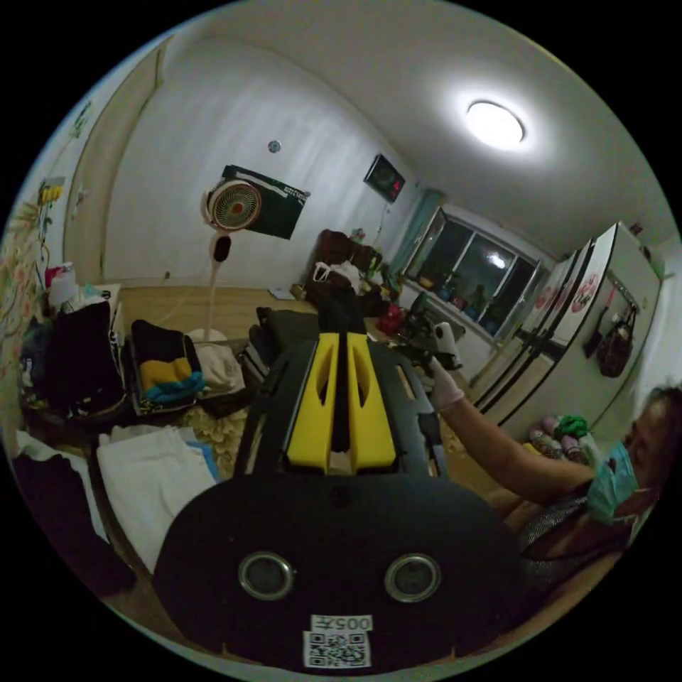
Distance, point x=398, y=445 to point x=368, y=448 (mm)? Digits only.
11
Distance, point x=282, y=452 to point x=230, y=501 (mm)? Digits only.
24
Distance, point x=366, y=423 to point x=292, y=452 (mm)? Digits only.
29
How far into the scene is point x=366, y=423, counting from the camera (mm)? Digits only.
72
How far is point x=371, y=460 from me, looking through this camera (mm)? Digits only.
61
Which one's nearer, point x=292, y=452 or point x=230, y=501?
point x=230, y=501
